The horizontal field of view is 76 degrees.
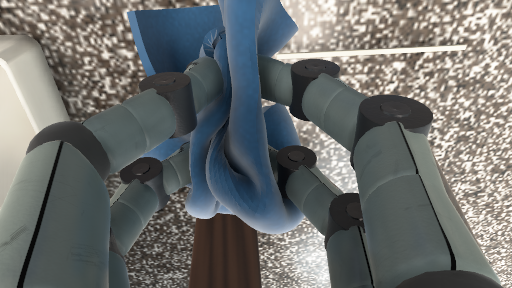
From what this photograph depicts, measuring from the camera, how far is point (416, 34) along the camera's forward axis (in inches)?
20.45

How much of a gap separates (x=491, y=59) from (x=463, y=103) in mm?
85

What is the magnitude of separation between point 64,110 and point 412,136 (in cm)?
59.5

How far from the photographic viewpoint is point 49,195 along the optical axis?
59 millimetres

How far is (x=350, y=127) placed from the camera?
3.40 inches

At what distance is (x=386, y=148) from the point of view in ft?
0.227

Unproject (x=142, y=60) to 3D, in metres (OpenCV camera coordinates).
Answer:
(-0.050, -0.036, 0.142)

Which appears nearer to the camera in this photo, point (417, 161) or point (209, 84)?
point (417, 161)

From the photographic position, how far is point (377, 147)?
0.071 meters

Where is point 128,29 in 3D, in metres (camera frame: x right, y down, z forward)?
(-0.191, -0.171, 0.487)

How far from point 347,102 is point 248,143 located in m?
0.036

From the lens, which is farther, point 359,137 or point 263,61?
point 263,61

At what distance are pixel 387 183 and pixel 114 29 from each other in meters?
0.517

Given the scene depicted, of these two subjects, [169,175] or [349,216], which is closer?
[349,216]

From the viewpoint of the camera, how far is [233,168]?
0.409 feet

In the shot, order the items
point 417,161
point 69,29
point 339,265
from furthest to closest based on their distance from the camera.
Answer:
point 69,29, point 339,265, point 417,161

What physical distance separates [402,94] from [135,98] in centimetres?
57.7

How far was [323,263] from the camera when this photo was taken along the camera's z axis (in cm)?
85.9

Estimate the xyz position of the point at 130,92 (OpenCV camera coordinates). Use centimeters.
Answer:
(-21.0, -8.6, 54.6)

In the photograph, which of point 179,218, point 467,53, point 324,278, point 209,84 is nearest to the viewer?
point 209,84

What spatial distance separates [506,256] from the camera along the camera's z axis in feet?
2.933

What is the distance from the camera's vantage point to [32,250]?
1.92 inches

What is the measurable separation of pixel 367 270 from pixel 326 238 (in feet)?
0.082
